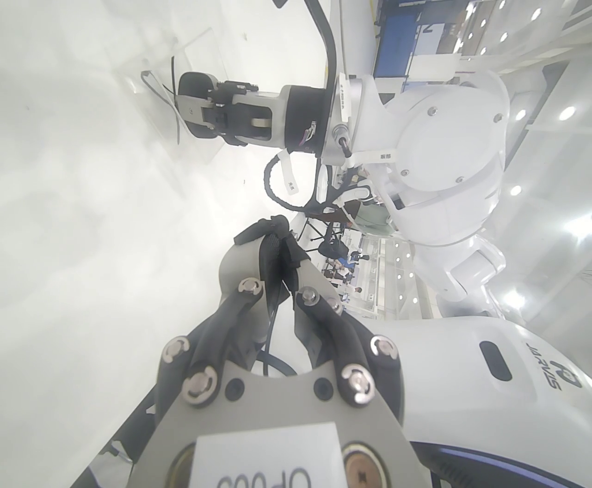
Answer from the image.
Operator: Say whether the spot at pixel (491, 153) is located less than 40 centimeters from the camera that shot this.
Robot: yep
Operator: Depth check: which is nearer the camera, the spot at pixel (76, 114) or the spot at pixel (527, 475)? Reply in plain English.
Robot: The spot at pixel (76, 114) is closer.
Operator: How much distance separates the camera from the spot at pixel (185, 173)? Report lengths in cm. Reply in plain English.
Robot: It's about 26.7 centimeters away.
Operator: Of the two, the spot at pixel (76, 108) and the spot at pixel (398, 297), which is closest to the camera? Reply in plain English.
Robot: The spot at pixel (76, 108) is closest.
